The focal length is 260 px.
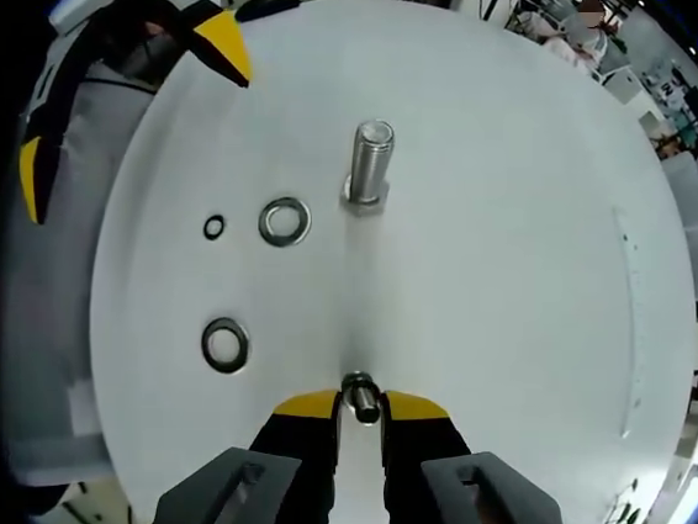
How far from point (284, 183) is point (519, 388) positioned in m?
0.226

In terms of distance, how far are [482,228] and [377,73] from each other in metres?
0.184

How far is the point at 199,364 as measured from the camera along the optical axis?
14.2 centimetres

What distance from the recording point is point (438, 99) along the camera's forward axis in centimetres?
20.6

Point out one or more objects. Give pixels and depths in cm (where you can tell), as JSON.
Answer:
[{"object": "large upright bolt", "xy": [369, 162], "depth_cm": 12.3}, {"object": "small upright bolt", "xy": [360, 396]}, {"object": "small washer", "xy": [213, 227], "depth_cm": 16.6}]

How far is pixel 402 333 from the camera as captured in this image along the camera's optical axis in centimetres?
15.2

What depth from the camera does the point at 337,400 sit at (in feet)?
0.312

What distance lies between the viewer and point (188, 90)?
209mm

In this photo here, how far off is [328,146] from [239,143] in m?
0.073

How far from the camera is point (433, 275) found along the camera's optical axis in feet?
0.531

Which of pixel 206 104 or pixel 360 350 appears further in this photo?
pixel 206 104

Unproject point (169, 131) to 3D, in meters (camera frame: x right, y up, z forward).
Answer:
(-0.177, 0.133, 0.192)

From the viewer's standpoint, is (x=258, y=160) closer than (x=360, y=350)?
No

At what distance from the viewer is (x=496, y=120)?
0.673 feet

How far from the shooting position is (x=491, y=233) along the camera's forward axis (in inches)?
6.75

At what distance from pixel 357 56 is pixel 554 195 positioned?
9.73 inches

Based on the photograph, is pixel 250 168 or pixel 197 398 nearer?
pixel 197 398

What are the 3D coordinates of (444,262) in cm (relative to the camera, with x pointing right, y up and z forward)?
(6.3, 0.1, 16.5)
